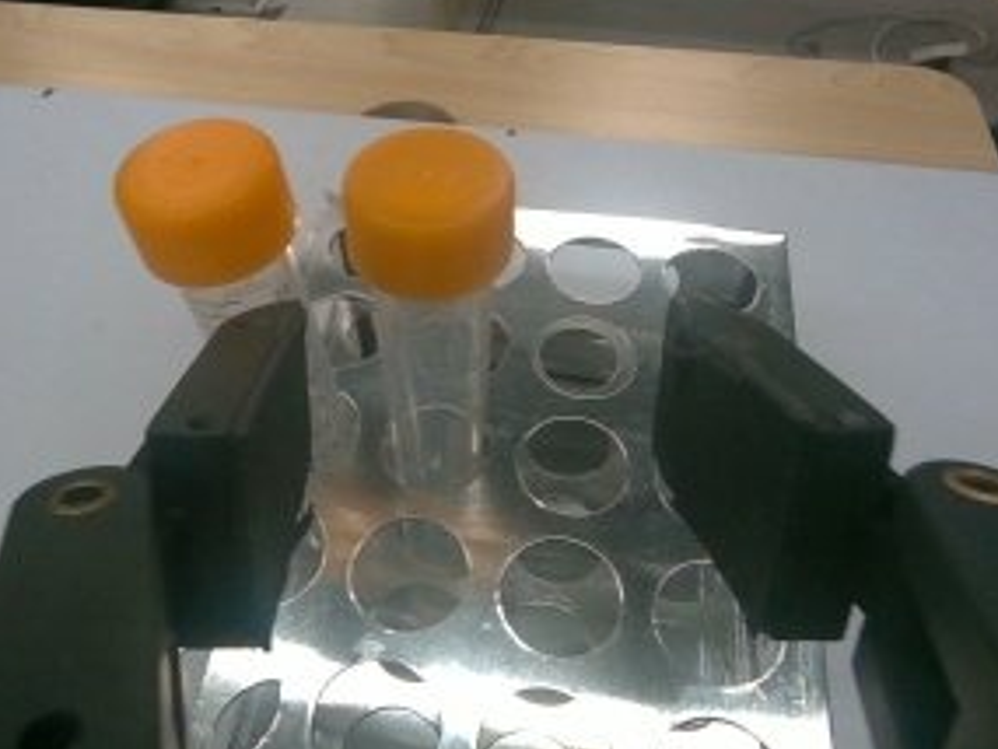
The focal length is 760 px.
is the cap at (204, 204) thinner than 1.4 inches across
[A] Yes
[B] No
A
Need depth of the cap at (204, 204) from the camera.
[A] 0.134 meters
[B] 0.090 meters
B
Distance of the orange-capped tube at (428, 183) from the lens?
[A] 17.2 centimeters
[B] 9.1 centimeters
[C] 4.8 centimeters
B
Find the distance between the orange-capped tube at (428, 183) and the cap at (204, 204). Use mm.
27 millimeters.
